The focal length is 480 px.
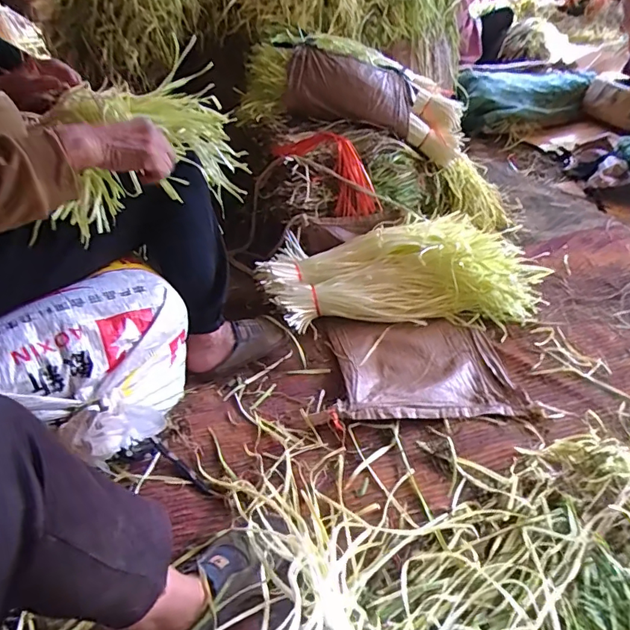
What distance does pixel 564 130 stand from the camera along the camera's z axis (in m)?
2.097

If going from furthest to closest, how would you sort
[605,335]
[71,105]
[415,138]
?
1. [415,138]
2. [605,335]
3. [71,105]

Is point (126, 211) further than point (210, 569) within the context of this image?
Yes

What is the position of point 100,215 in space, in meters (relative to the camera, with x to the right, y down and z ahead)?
(-0.337, -0.156, 0.749)

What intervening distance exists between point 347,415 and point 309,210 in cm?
57.0

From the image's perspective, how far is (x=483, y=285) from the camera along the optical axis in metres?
1.032

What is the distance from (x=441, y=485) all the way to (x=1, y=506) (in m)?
0.612

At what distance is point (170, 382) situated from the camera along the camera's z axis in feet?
2.779

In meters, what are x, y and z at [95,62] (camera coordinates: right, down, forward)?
(-0.676, -0.776, 1.464)

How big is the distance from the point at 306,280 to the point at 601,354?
645 mm

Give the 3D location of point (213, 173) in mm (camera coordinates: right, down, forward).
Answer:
(-215, -300, 1007)

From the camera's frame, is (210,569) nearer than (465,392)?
Yes

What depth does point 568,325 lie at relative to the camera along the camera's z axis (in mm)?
1047

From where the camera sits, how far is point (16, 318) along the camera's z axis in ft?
2.294

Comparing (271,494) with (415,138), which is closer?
(271,494)

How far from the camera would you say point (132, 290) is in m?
0.792

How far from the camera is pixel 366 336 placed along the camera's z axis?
3.396 ft

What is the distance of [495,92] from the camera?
201.1cm

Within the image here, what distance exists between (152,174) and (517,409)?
0.733 metres

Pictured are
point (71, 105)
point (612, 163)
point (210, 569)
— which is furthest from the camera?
point (612, 163)

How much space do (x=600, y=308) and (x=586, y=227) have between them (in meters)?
0.377

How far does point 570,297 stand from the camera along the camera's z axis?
1135 mm

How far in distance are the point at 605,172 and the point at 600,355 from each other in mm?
915
